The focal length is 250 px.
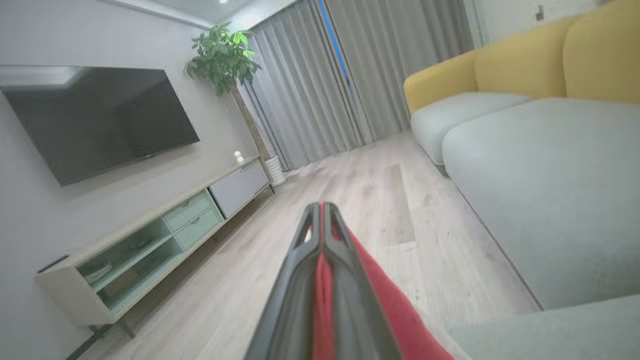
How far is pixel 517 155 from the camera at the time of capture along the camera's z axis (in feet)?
2.334

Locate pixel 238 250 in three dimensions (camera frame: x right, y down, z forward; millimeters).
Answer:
(-599, 439, 1797)

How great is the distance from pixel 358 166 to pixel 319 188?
508 millimetres

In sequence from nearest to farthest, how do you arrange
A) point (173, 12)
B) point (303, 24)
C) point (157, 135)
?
point (157, 135)
point (173, 12)
point (303, 24)

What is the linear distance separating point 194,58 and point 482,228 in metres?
3.020

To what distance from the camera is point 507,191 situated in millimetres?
632

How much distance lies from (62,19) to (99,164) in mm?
1131

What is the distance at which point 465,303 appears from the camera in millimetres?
737

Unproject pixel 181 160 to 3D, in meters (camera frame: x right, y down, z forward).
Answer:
(-1.296, -0.282, 2.265)

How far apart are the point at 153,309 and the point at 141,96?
1633mm

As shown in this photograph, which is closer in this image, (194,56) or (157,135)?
(157,135)

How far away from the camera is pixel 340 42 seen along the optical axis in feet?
10.246

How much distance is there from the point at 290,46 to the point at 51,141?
110.48 inches

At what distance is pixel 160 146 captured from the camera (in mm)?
1995

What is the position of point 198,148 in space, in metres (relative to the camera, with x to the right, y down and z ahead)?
(-1.242, -0.437, 2.488)

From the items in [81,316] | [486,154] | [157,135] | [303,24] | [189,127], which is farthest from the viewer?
[303,24]

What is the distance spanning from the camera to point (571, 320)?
278 mm

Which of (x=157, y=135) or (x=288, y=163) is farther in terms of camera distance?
(x=288, y=163)

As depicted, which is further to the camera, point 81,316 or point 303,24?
point 303,24

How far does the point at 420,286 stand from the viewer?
869 mm

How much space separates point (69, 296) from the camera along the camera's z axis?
1195mm

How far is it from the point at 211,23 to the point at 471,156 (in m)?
3.703

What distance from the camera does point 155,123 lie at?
2.004m
